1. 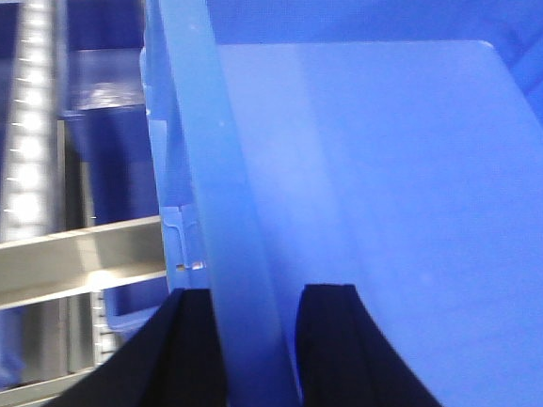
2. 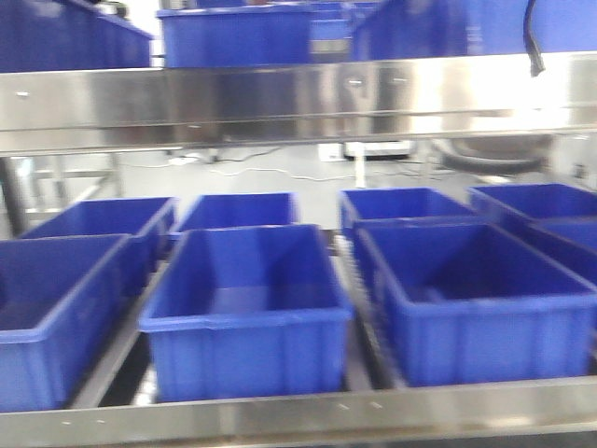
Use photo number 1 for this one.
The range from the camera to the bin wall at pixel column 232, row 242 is 10cm.
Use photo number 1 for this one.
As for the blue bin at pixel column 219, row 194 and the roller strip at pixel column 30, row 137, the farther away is the roller strip.
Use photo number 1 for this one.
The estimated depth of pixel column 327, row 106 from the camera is 34cm.
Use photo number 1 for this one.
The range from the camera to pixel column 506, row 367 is 28cm.
